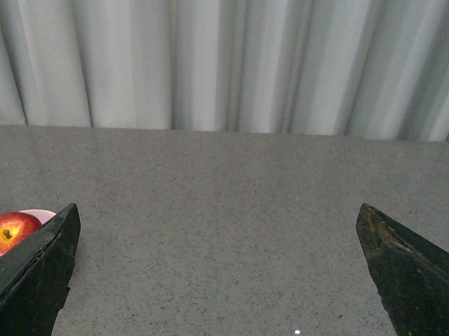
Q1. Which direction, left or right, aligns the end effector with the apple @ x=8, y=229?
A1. It's left for the apple @ x=8, y=229.

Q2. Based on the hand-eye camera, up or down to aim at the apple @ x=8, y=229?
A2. Go down to aim at the apple @ x=8, y=229.

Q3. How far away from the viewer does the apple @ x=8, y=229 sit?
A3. It's 14.4 inches away.

